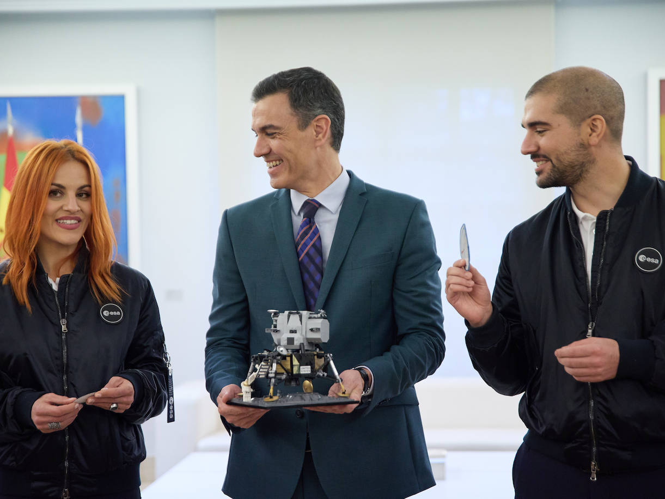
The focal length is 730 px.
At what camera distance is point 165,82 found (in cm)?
598

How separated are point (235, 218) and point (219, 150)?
3475mm

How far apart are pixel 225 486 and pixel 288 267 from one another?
2.36 ft

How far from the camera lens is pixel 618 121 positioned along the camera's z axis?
224 cm

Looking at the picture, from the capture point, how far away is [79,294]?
2.36 m

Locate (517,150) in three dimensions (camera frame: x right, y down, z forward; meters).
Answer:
(1.44, -0.77, 5.69)

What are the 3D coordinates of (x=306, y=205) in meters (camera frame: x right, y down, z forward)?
(-0.08, -0.14, 2.37)

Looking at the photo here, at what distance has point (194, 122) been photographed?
19.6ft

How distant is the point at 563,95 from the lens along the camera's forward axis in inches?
87.8

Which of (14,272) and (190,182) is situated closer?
(14,272)

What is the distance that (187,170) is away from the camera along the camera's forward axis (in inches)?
235

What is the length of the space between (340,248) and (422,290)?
287 mm

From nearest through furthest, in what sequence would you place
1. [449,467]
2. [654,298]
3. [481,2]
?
[654,298] → [449,467] → [481,2]

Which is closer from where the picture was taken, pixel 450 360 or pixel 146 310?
pixel 146 310

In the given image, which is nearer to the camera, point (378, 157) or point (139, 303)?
point (139, 303)

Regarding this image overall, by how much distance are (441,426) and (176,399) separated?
189 centimetres

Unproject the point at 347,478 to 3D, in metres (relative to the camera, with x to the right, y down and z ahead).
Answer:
(0.04, 0.67, 2.15)

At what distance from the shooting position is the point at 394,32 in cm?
575

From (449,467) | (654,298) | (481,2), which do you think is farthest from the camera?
(481,2)

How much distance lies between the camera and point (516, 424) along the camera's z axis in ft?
17.2

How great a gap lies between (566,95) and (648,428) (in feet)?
3.27

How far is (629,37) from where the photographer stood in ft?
18.7

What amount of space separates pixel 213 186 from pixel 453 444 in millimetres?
2775
